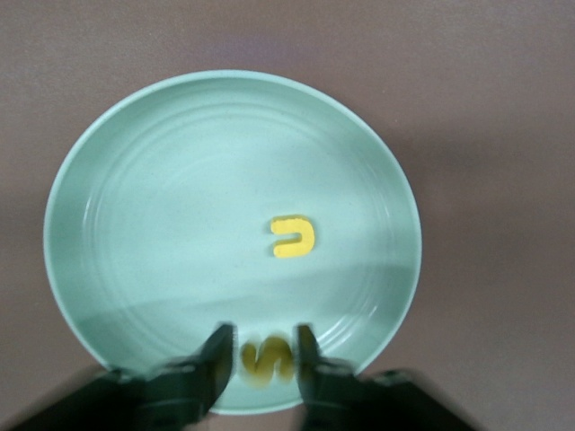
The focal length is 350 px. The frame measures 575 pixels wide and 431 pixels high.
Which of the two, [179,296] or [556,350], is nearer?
[179,296]

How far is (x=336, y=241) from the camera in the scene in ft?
0.669

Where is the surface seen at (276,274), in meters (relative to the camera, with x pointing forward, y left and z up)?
(0.209, 0.008, -0.034)

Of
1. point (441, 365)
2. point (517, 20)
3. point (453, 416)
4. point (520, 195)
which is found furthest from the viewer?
point (441, 365)

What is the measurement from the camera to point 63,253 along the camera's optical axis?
18.3 centimetres

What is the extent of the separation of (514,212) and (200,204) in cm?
18.8

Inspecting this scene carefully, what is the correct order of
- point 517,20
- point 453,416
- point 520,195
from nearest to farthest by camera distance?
point 453,416 → point 517,20 → point 520,195

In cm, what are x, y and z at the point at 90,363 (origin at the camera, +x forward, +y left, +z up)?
(22.9, 13.3, -9.7)

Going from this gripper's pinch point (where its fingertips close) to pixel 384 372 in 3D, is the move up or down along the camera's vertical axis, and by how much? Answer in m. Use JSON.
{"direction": "down", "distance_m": 0.048}

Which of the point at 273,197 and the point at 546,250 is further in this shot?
the point at 546,250

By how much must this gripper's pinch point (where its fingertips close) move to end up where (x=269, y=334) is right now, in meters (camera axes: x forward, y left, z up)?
(0.058, 0.002, -0.015)

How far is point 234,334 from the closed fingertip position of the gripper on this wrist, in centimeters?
6.3

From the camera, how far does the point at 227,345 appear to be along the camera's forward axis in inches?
5.98

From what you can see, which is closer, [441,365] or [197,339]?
[197,339]

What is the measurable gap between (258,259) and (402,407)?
12.3 cm

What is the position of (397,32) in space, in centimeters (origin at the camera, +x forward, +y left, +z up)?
(17.8, -5.6, 9.5)

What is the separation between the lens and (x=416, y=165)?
199 mm

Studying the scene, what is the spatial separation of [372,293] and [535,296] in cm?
11.6

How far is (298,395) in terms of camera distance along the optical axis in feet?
0.718

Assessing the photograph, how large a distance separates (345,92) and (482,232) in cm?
12.0

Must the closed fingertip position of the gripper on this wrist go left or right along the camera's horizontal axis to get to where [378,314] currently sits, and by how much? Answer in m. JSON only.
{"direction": "right", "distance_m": 0.064}

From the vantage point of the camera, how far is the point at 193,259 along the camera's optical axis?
204 mm

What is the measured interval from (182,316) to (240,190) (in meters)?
0.088

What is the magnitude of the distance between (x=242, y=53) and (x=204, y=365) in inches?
5.81

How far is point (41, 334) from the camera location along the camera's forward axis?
221 millimetres

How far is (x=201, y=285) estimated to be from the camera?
0.209 meters

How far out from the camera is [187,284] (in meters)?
0.209
